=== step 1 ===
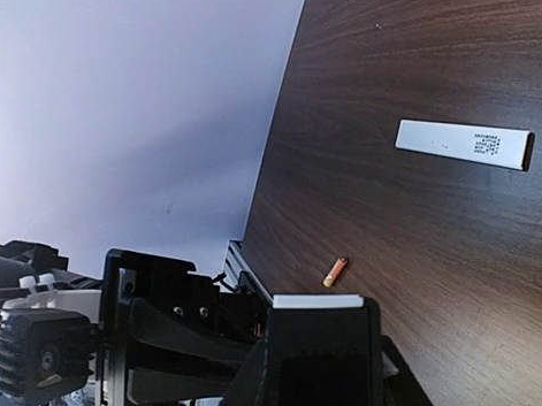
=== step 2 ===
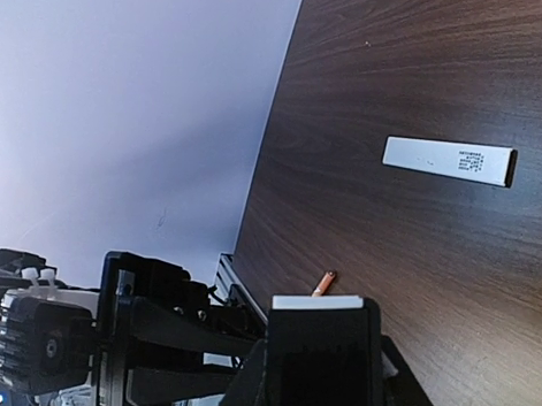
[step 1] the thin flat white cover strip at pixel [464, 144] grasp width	30mm
